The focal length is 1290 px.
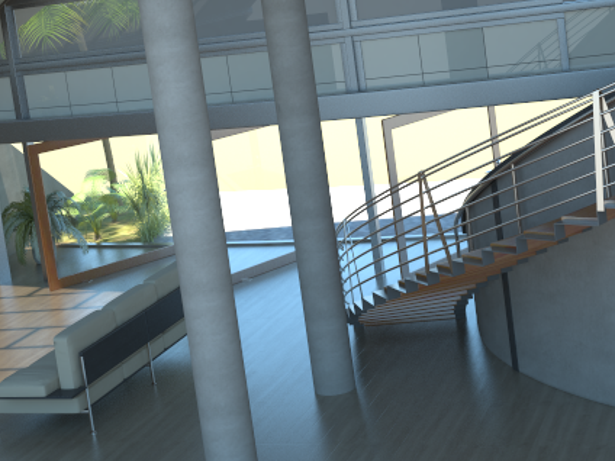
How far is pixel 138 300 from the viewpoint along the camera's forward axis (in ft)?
41.2

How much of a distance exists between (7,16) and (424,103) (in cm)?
602

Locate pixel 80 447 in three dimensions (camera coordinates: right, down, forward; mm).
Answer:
(-1960, 1859, 11275)

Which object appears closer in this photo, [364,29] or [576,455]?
[576,455]

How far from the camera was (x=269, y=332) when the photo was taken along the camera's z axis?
13.9 m

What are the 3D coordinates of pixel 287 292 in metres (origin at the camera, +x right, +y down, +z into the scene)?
(-0.24, 0.73, 15.50)

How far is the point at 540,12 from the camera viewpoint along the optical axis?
14.3m

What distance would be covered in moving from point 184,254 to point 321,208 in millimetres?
2406

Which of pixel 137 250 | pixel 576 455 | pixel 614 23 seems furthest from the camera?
pixel 137 250

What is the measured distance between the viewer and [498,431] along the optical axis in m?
10.4

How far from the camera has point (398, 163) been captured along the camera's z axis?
48.7 feet

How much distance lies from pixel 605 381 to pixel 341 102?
552 cm

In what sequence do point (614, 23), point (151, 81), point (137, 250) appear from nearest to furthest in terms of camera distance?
point (151, 81)
point (614, 23)
point (137, 250)

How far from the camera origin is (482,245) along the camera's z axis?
39.3 feet

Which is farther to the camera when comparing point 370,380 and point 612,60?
point 612,60

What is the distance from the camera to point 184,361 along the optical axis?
43.7ft

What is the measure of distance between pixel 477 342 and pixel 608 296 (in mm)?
2497

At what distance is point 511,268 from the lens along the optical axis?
11203 mm

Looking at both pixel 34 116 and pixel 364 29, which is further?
pixel 34 116

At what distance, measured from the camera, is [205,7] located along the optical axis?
15.6 m

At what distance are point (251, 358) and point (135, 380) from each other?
1175 mm

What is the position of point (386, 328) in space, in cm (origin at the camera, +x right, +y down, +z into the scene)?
(82, 101, 1352)

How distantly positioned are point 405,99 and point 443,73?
0.55 metres
